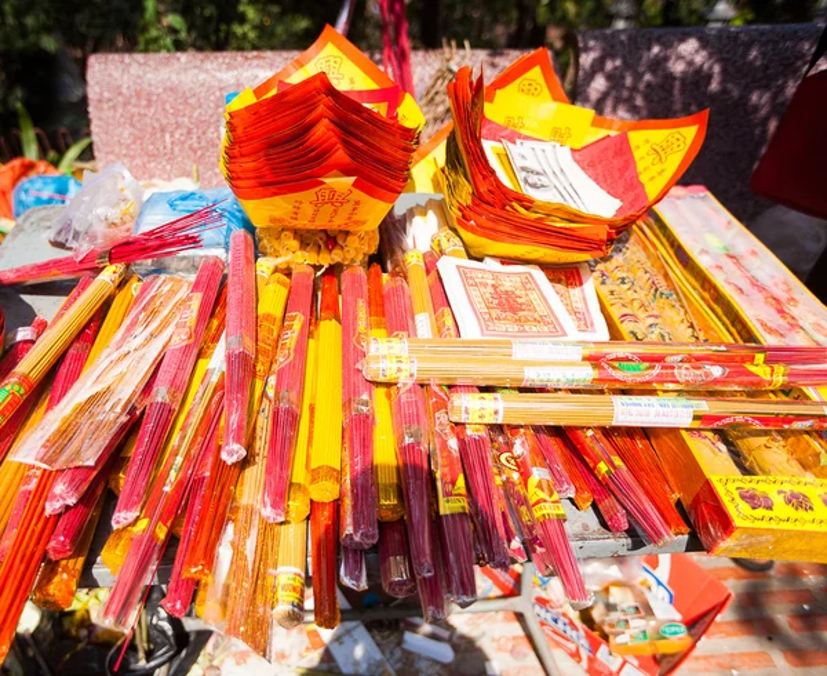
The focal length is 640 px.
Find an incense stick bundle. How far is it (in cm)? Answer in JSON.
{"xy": [411, 438], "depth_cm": 66.1}
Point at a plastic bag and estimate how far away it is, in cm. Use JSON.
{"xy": [99, 211], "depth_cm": 97.4}
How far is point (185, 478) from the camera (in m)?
0.630
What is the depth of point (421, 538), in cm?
59.4
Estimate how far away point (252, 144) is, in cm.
73.2
